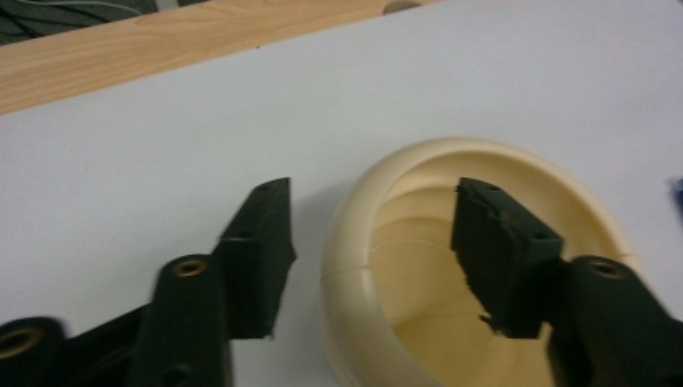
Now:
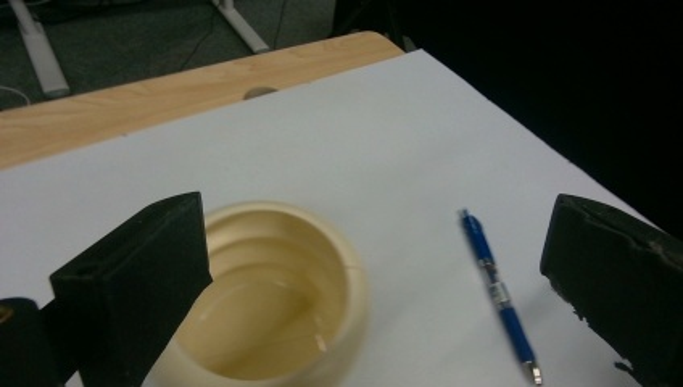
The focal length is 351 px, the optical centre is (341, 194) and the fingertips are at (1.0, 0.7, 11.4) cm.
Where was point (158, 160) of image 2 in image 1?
[295, 79]
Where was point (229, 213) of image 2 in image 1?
[431, 155]
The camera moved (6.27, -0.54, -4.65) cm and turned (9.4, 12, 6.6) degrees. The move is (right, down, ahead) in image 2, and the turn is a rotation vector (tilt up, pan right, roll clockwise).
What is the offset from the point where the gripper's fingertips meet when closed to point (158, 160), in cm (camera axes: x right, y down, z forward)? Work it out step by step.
Match in image 1: (295, 79)
Lens distortion: small
Corrected for the turn = (295, 79) rotated by (-9.4, -12, -6.6) degrees = (210, 146)
Shift in x = 210 - 158 = 52 px
Pixels from centre = 210 - 341 = -131 px
Depth = (focal length * move right - pixels from centre * move ahead) / shift = (351 * 6.27 - (-131) * (-4.65)) / 52 = (2200.77 - 609.15) / 52 = 1591.62 / 52 = 30.6 cm
Right of the camera = (x - centre x) * depth / focal length = (158 - 341) * 30.6 / 351 = -16.0 cm
Down from the camera = (y - centre y) * depth / focal length = (160 - 194) * 30.6 / 351 = -3.0 cm
From the fingertips = (right, down, depth) - fingertips = (-16.0, -3.0, 30.6) - (1.0, 0.7, 11.4) = (-17.0, -3.7, 19.2) cm
Between the fingers? no
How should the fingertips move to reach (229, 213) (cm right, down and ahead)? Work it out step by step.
Match in image 1: (431, 155)
Lens distortion: small
Corrected for the turn = (431, 155) rotated by (-9.4, -12, -6.6) degrees = (354, 208)
Shift in x = 354 - 229 = 125 px
Pixels from centre = 354 - 341 = 13 px
Depth = (focal length * move right - pixels from centre * move ahead) / shift = (351 * 6.27 - 13 * (-4.65)) / 125 = (2200.77 - (-60.45)) / 125 = 2261.22 / 125 = 18.1 cm
Right of the camera = (x - centre x) * depth / focal length = (229 - 341) * 18.1 / 351 = -5.8 cm
Down from the camera = (y - centre y) * depth / focal length = (213 - 194) * 18.1 / 351 = 1.0 cm
From the fingertips = (right, down, depth) - fingertips = (-5.8, 1.0, 18.1) - (1.0, 0.7, 11.4) = (-6.8, 0.3, 6.7) cm
Between the fingers? no
